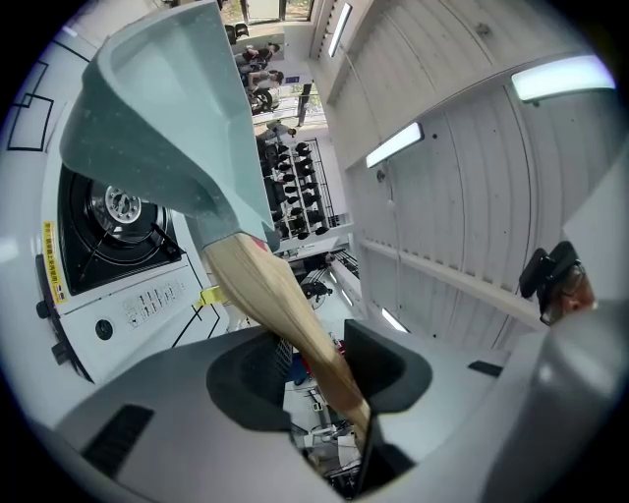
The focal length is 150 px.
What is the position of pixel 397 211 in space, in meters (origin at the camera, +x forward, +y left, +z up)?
(2.357, -1.425, 0.675)

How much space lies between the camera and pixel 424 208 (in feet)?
5.876

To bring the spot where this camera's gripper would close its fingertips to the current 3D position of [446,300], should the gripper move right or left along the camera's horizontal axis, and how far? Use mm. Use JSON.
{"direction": "right", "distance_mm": 1889}

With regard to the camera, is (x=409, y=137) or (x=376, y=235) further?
(x=376, y=235)

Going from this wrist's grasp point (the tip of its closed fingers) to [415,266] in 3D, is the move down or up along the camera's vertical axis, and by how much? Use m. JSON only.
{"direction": "down", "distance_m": 0.203}

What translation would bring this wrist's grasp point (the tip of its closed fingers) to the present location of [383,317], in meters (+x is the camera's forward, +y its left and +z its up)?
(3.567, -1.863, -1.808)

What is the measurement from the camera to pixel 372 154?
6.465ft

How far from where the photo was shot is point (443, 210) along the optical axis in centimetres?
148.2

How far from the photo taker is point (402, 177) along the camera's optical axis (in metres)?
1.987

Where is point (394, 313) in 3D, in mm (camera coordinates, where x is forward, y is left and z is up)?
(3223, -1926, -1557)

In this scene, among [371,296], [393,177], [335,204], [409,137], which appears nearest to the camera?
[409,137]

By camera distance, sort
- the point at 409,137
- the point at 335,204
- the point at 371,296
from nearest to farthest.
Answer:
1. the point at 409,137
2. the point at 371,296
3. the point at 335,204

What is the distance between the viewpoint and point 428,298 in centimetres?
204.3

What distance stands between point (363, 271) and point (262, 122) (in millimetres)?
7484

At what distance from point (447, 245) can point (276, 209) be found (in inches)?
99.35

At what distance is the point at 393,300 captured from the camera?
10.437 feet

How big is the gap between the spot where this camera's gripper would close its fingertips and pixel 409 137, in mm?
1983

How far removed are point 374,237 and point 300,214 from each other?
181.2cm

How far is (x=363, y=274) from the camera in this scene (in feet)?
13.814

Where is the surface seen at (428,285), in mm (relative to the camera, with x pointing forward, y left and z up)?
(2007, -1808, -561)

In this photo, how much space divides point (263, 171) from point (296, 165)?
4.137 feet

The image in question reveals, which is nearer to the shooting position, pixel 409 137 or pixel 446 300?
pixel 409 137

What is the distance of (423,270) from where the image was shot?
74.93 inches

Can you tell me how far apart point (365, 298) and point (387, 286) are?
1253mm

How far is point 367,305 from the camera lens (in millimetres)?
4379

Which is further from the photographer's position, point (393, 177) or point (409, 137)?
point (393, 177)

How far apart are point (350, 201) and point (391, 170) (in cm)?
161.1
